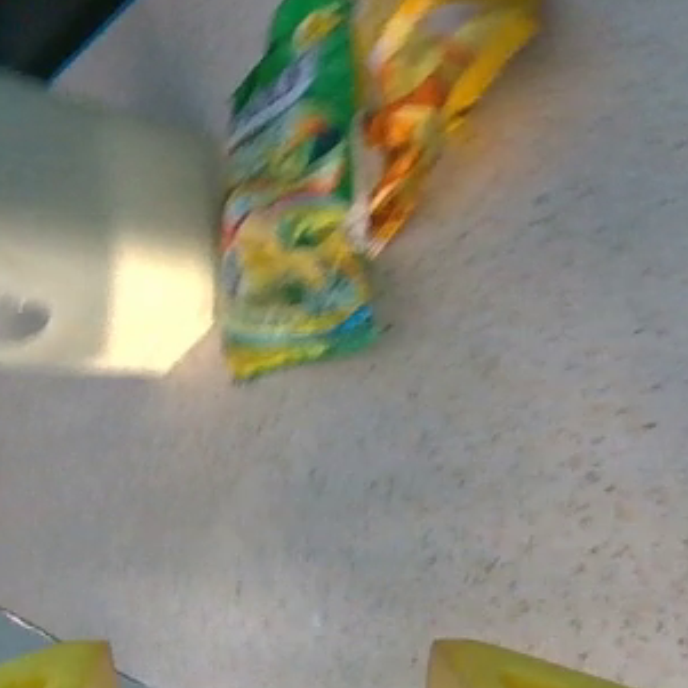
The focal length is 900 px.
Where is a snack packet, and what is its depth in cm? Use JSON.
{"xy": [296, 286], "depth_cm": 41.5}
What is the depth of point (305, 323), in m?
0.409
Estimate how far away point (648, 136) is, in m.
0.305
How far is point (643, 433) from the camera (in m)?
0.298
